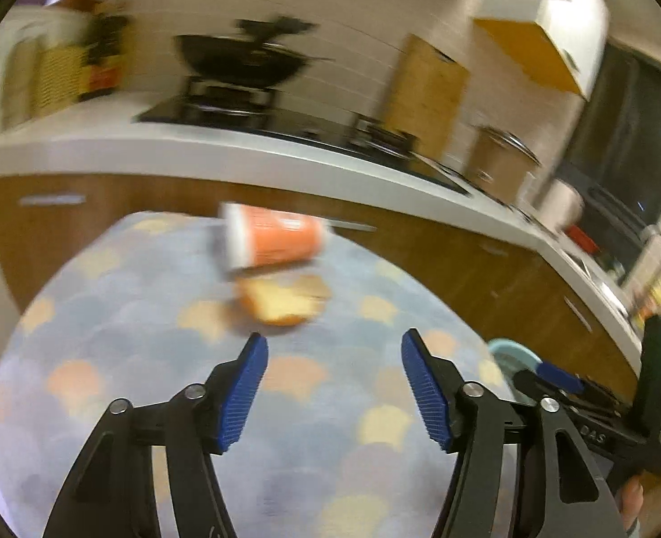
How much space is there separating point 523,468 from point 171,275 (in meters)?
0.30

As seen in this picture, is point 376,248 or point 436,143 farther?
point 436,143

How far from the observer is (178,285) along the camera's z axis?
24.7 cm

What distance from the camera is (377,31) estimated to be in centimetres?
67.2

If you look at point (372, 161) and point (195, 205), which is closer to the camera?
point (195, 205)

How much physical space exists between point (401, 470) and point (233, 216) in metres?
0.29

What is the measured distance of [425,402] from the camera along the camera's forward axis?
8.7 centimetres

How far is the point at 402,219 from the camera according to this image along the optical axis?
493 mm

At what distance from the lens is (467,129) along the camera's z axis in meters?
1.01

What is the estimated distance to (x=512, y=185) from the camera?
0.78 metres

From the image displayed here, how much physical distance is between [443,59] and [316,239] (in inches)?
38.92

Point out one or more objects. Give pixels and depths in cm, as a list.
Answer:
- orange paper cup (273, 241): 29.1 cm
- scale-patterned cloth (291, 420): 19.3 cm

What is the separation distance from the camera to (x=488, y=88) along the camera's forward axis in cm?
89.5

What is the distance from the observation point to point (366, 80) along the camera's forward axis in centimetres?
79.4

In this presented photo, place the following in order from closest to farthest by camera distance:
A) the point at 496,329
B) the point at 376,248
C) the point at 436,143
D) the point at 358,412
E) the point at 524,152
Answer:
1. the point at 358,412
2. the point at 376,248
3. the point at 524,152
4. the point at 496,329
5. the point at 436,143

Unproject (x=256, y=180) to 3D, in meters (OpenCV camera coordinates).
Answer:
(-0.100, -0.117, 0.348)

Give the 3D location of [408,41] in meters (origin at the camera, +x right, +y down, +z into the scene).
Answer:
(0.276, -0.816, 0.712)

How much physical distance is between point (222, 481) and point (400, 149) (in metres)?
0.74
